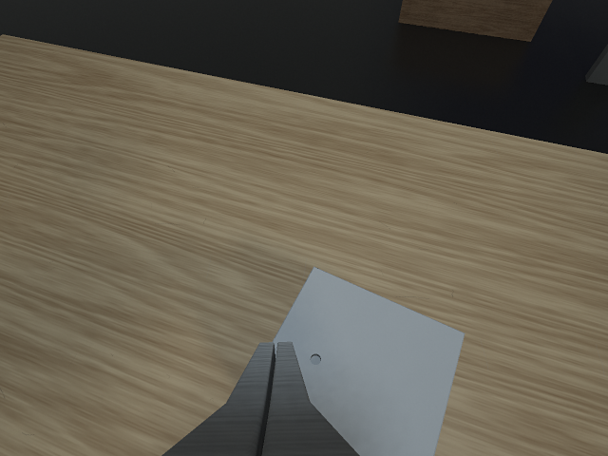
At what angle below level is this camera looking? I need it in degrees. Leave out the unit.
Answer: 56
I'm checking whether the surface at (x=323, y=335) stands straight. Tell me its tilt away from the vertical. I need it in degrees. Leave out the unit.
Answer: 90
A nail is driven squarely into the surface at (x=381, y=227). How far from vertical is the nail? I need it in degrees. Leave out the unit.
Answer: 0
